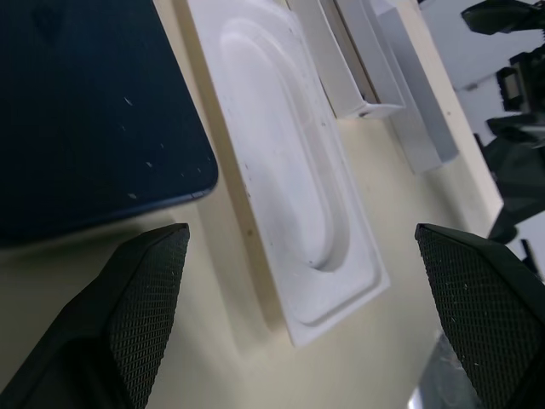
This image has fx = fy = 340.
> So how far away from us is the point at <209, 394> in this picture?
It's roughly 104 millimeters from the lens.
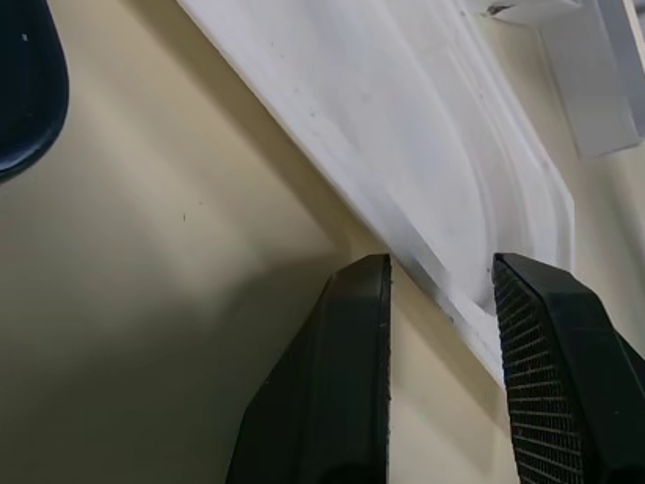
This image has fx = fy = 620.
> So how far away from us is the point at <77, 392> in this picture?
It's roughly 71 millimeters from the lens.
